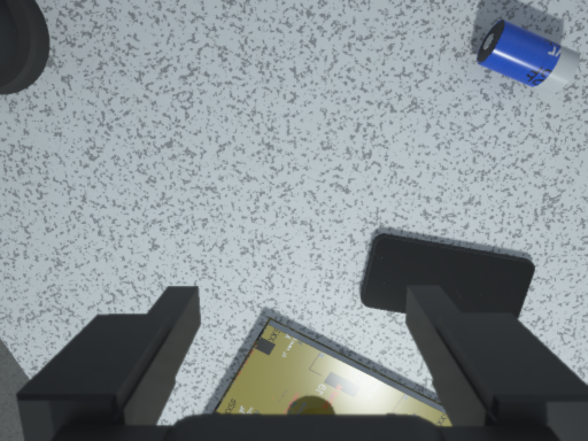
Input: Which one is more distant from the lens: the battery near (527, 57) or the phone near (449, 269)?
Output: phone
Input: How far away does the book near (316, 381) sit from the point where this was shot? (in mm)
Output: 397
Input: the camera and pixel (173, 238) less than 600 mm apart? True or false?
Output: true
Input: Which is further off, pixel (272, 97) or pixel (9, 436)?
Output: pixel (9, 436)
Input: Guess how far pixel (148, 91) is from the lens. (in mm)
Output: 346
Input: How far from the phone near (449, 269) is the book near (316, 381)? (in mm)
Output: 158
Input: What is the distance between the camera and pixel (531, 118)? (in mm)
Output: 348
